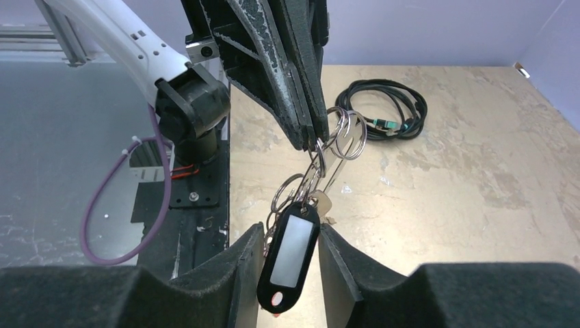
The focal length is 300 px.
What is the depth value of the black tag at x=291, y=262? 13.1 cm
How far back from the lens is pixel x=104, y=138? 48.1 cm
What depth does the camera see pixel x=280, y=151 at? 50.6 cm
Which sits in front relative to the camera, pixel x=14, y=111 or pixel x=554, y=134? Pixel x=14, y=111
